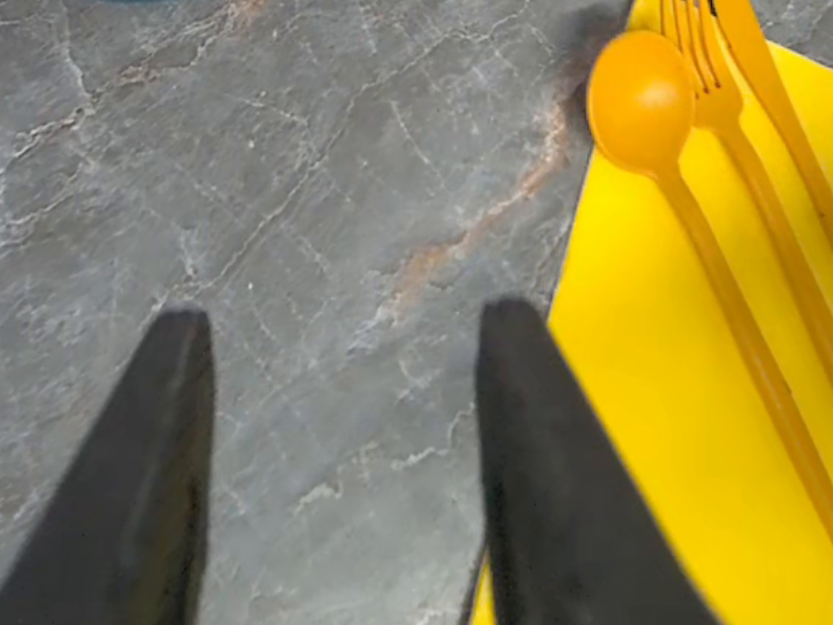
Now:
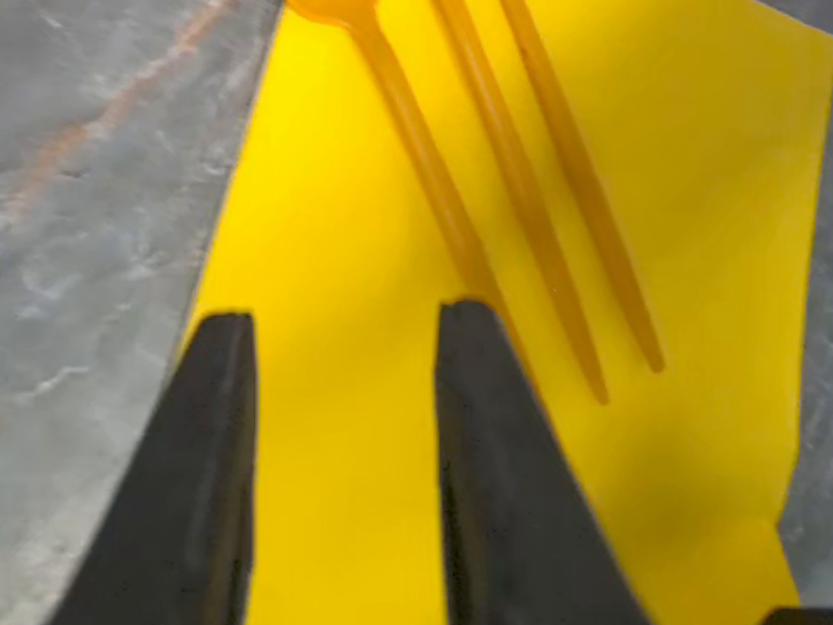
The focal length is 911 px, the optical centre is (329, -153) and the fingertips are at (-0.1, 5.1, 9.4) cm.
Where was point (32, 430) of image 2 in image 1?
[402, 494]
